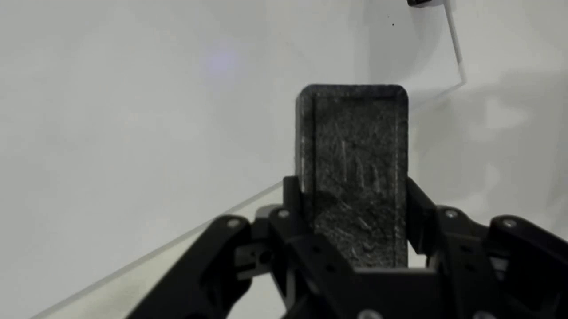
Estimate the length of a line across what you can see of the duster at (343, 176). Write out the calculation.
Physical size ≈ 4.9 cm
Edges: (297, 176), (407, 176)
Size in the image = 407 - 297 = 110 px
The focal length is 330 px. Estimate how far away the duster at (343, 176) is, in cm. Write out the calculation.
Distance = focal length × physical size / size in the image = 330 × 4.9 / 110 = 14.7 cm
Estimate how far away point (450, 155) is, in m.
0.449
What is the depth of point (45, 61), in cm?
20.9
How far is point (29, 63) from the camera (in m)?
0.205
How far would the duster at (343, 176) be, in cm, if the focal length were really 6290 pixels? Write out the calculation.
Distance = focal length × physical size / size in the image = 6290 × 4.9 / 110 = 280.2 cm
